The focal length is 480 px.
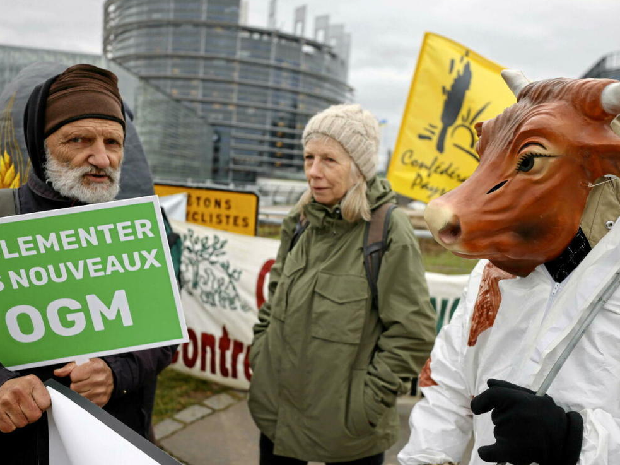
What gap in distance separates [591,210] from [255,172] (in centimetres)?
7730

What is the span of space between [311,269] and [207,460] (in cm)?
196

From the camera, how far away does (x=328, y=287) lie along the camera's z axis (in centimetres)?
205

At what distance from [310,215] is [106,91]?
959 millimetres

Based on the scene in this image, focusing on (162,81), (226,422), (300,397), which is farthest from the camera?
(162,81)

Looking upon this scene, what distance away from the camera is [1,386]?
1295 millimetres

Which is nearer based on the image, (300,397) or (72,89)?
(72,89)

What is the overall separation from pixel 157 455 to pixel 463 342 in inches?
35.4

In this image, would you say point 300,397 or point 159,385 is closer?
point 300,397

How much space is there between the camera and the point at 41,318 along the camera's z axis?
1.40 m

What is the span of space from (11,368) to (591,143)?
63.6 inches

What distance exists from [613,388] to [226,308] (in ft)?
12.2

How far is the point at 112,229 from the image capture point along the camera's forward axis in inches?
54.7

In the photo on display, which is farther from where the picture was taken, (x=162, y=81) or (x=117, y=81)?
(x=162, y=81)

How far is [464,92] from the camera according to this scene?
4258 millimetres

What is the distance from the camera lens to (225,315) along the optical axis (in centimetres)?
443

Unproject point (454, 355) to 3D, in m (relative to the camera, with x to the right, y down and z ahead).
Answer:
(0.44, 0.38, 1.45)

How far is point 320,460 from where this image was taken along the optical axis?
2050mm

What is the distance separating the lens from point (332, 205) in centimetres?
221

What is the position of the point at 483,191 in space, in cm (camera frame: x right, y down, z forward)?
(39, -9, 107)

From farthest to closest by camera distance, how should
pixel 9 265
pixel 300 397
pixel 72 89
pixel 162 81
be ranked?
pixel 162 81 > pixel 300 397 > pixel 72 89 > pixel 9 265

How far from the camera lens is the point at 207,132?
50025 mm

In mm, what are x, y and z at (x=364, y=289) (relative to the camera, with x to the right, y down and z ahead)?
(234, 245, 2037)
